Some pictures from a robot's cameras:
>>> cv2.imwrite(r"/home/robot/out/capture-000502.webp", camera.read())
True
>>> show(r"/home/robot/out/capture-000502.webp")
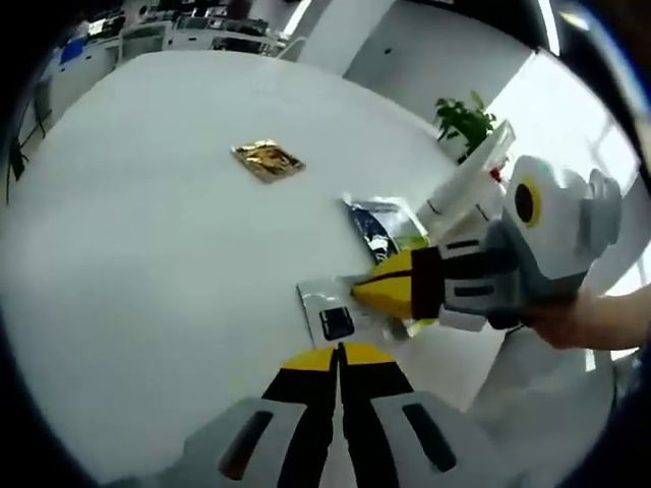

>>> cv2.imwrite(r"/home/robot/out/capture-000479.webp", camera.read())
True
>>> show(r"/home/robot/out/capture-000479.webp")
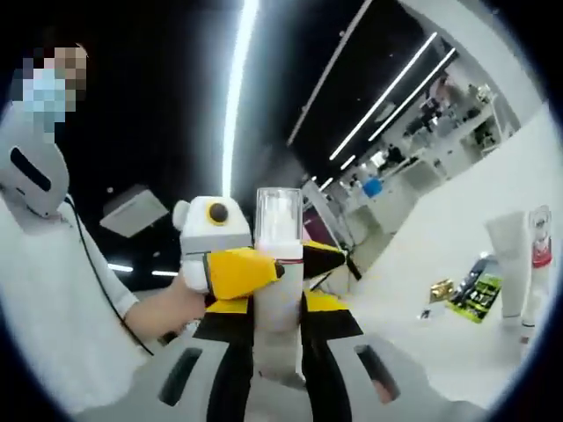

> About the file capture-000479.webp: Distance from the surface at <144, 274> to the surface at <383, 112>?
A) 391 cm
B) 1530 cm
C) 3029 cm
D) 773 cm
D
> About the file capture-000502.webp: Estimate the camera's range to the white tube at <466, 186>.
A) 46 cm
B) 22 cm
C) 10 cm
B
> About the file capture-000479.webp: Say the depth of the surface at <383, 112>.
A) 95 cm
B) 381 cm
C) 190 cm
B
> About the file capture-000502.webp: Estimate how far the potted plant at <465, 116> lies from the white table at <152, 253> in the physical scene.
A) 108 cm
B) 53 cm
A
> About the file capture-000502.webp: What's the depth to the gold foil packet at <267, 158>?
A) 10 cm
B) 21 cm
B
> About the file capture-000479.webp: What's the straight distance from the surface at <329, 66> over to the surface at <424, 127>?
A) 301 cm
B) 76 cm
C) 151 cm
A
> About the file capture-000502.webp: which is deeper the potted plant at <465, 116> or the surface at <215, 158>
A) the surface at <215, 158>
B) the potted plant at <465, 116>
B
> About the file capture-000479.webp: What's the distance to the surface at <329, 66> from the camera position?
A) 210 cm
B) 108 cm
A
